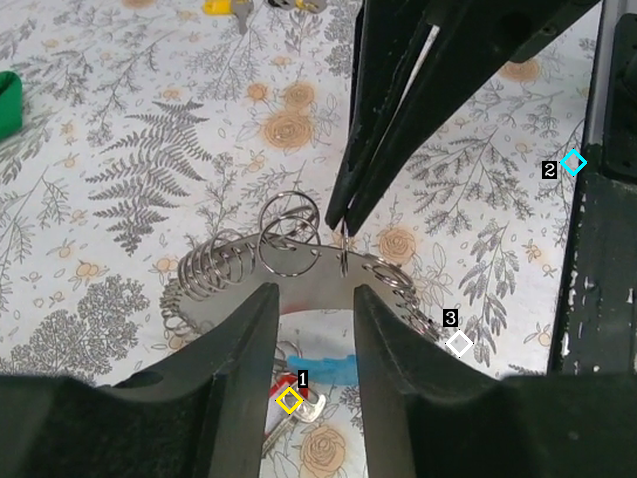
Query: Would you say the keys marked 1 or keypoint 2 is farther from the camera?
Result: Keypoint 2.
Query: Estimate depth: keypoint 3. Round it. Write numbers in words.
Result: Twenty-nine centimetres.
